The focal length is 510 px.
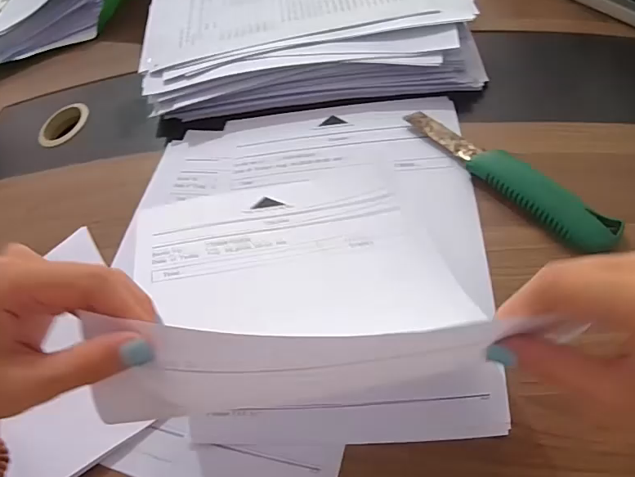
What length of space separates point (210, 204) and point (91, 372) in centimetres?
24.7

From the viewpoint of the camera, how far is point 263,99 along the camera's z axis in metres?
0.463

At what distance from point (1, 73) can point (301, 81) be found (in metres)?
0.525

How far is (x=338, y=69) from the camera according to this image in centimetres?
45.2

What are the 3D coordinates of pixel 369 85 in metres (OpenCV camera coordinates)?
(0.048, -0.141, 0.450)

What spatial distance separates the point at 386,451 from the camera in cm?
29.1

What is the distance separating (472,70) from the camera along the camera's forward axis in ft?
1.495

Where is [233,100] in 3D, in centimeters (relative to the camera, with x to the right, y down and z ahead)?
(-7.9, -13.3, 46.8)

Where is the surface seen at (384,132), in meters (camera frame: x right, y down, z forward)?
(0.058, -0.093, 0.431)

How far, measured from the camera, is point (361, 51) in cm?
44.6

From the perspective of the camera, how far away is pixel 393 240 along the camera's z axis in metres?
0.361

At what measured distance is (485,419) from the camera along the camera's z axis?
0.947 feet

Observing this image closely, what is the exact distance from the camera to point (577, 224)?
33.2 cm

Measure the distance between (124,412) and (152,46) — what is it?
16.81 inches

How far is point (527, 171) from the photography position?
0.360 meters
